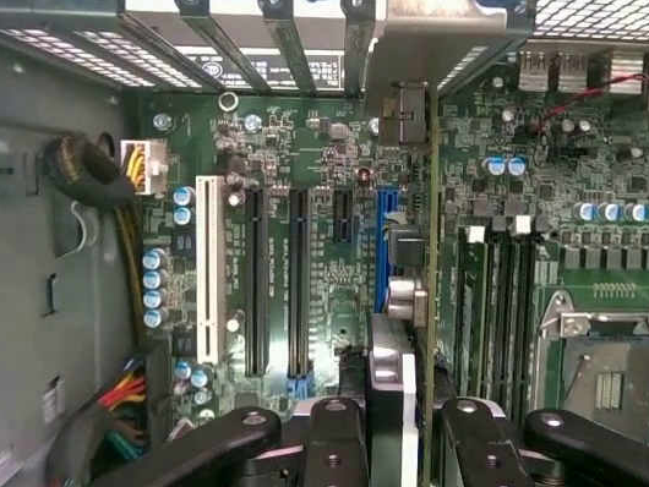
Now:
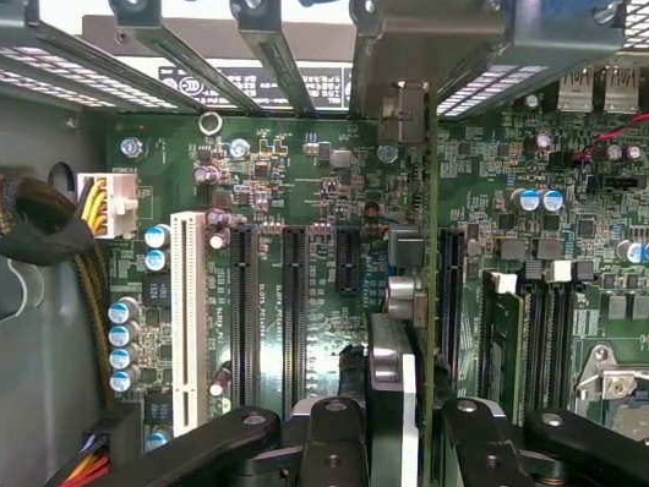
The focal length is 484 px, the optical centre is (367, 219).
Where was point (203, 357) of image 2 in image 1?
[222, 299]
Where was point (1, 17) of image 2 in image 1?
[99, 10]
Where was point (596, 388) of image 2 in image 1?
[556, 329]
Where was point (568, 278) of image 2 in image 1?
[528, 230]
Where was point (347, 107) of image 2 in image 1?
[343, 87]
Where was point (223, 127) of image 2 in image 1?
[239, 105]
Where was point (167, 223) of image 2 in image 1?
[192, 185]
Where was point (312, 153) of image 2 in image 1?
[314, 127]
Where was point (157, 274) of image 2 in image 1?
[183, 228]
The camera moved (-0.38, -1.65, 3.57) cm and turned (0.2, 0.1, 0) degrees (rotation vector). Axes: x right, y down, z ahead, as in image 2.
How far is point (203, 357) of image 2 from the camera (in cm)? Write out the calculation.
Same point in image 1: (222, 299)
Lens distortion: small
With the camera's turn undone = (222, 299) rotated by (-0.2, -0.1, 0) degrees = (221, 301)
Shift in y = 301 - 357 = -56 px
Pixels from centre = 301 - 219 = 82 px
Depth = (focal length · move down - pixels from centre · move ahead) / shift = (484 · (-1.65) - 82 · 3.57) / (-56) = (-798.6 - 292.74) / (-56) = -1091.34 / (-56) = 19.5 cm
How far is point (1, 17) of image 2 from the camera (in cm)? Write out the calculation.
Same point in image 1: (99, 10)
Lens distortion: small
With the camera's turn undone = (99, 10) rotated by (-0.2, -0.1, 0) degrees = (98, 12)
Shift in x = 98 - 1 = 97 px
Pixels from centre = 98 - 367 = -269 px
Depth = (focal length · move right - pixels from centre · move ahead) / shift = (484 · (-0.38) - (-269) · 3.57) / 97 = (-183.92 - (-960.33)) / 97 = 776.41 / 97 = 8.0 cm
